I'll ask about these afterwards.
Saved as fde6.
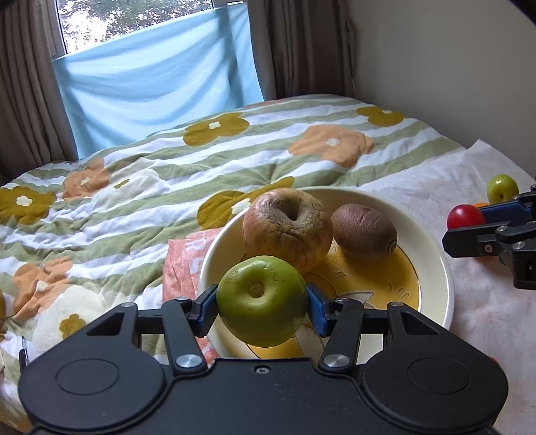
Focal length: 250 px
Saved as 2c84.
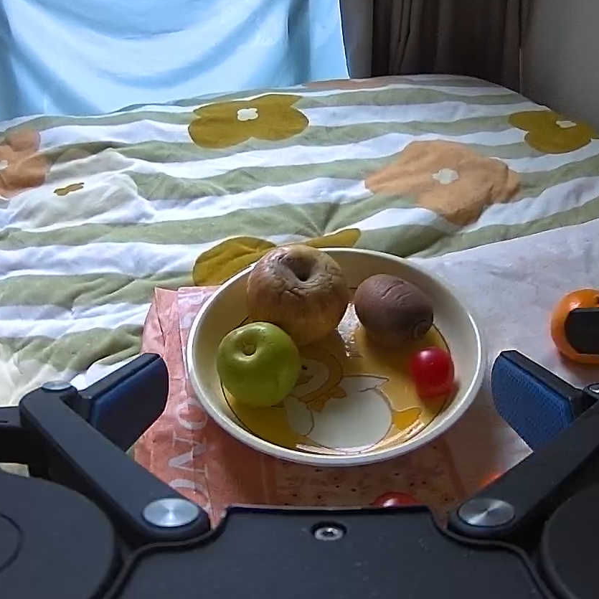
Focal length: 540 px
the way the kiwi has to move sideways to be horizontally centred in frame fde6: left.
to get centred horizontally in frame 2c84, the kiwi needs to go left.
